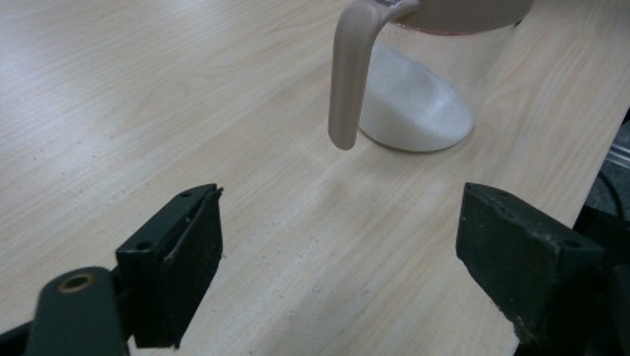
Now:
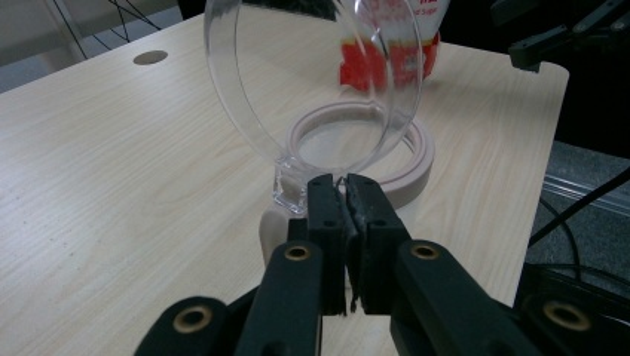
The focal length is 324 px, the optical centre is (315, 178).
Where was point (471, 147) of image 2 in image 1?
[555, 44]
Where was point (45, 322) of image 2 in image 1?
[101, 151]
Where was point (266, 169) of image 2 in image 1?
[322, 46]
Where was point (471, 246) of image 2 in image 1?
[547, 132]
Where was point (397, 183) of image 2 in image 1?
out of view
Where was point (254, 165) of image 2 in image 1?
[310, 42]
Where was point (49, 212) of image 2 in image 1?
[103, 66]
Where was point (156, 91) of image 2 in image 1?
out of view
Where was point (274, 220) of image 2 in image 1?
[354, 16]
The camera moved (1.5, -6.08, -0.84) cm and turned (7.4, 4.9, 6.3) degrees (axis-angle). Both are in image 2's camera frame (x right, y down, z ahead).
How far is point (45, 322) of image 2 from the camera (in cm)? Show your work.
In image 1: (101, 151)
Lens distortion: small
With the camera's turn undone = (101, 151) rotated by (-7.4, -4.9, -6.3) degrees = (59, 219)
Shift in y = 219 - 322 = -103 px
Pixels from centre = 219 - 178 = 41 px
Depth = (focal length · move down - pixels from centre · move ahead) / shift = (324 · (-6.08) - 41 · (-0.84)) / (-103) = (-1969.92 - (-34.44)) / (-103) = -1935.48 / (-103) = 18.8 cm
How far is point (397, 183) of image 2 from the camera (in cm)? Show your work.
In image 1: out of view, so can't triangulate
Depth by eye ≈ 14.2 cm
